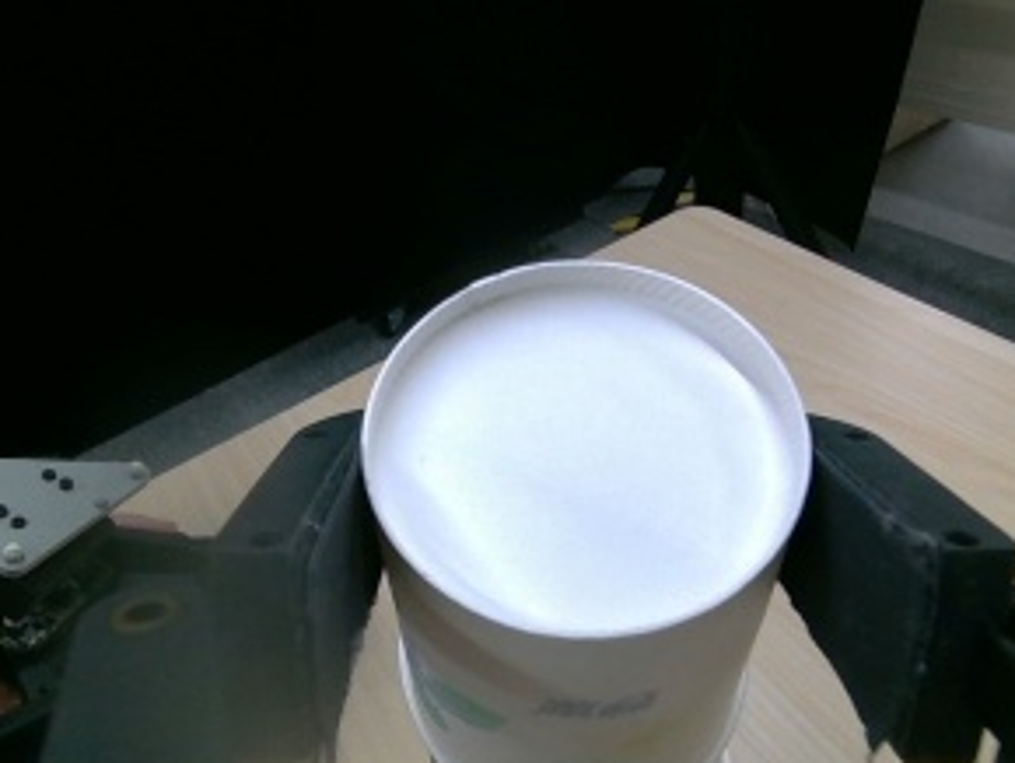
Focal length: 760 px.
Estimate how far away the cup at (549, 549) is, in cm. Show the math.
Real span ≈ 4.1 cm
Endpoints: (383, 549), (782, 549)
Span in the image = 782 - 383 = 399 px
Depth = focal length · real span / span in the image = 760 · 4.1 / 399 = 7.8 cm
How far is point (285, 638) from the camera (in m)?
0.069
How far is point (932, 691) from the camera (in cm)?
7.3
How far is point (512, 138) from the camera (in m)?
1.439
